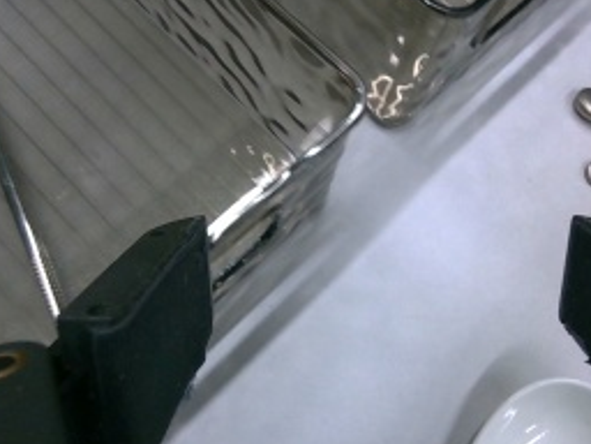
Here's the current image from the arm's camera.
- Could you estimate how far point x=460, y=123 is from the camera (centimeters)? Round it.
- About 22 cm.
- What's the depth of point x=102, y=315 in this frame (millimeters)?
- About 67 mm.
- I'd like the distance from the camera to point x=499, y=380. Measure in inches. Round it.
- About 7 in.
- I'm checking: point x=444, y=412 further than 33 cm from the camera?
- No.
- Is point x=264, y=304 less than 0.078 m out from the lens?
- No.
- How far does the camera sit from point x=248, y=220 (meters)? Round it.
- About 0.12 m.
